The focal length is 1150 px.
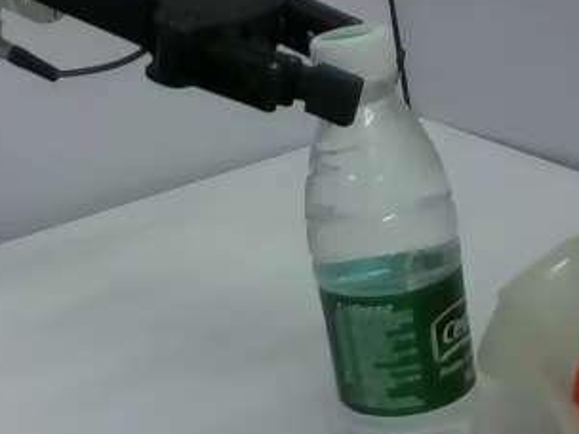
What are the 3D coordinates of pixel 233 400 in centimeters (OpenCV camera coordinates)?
(-2.9, 9.5, 58.8)

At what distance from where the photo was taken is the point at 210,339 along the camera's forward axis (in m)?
0.660

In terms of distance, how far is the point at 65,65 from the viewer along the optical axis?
887mm

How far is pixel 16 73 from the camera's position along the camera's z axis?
87.5cm

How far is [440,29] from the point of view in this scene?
36.11 inches

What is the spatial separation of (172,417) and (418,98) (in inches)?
19.00

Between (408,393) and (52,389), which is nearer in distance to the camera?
(408,393)

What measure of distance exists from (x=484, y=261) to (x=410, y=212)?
258 millimetres

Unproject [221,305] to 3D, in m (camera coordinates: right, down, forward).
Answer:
(-0.041, 0.054, 0.703)

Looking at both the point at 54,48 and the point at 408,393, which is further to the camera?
the point at 54,48

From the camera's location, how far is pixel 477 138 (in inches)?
35.85

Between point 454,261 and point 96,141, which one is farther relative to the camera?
point 96,141

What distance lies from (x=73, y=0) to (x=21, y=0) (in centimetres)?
2.5

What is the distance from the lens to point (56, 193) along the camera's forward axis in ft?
2.996

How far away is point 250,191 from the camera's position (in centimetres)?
89.8

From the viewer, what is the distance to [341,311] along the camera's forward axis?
45.7 centimetres

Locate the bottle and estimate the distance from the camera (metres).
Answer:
(393, 309), 0.447 metres

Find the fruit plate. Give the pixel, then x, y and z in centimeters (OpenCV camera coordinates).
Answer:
(528, 318), at (10.4, 4.5, 50.4)

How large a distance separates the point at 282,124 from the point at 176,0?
53.4cm
